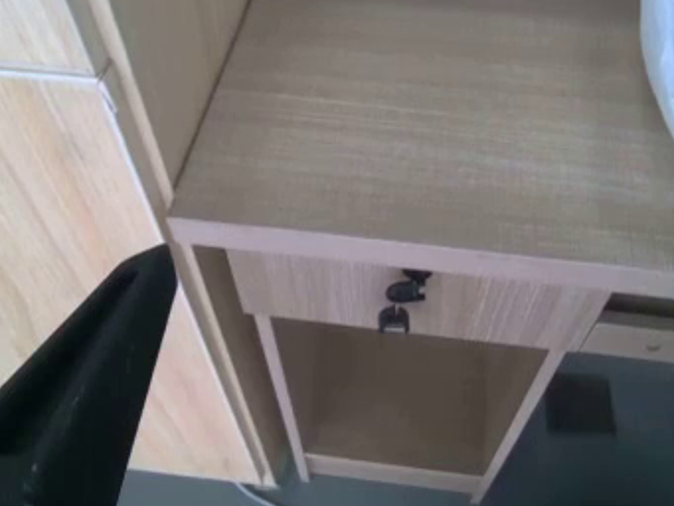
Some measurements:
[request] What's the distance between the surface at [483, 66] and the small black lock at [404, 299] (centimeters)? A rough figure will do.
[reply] Roughly 21 centimeters in a straight line.
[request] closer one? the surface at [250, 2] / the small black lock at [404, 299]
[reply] I'd say the small black lock at [404, 299].
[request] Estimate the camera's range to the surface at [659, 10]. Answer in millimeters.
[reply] Its depth is about 426 millimeters.
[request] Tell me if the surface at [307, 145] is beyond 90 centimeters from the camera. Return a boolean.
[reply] false
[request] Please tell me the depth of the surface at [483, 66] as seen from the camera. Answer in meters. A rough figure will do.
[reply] I'd estimate 0.54 meters.
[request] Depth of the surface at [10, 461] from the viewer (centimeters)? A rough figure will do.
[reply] Its depth is about 8 centimeters.
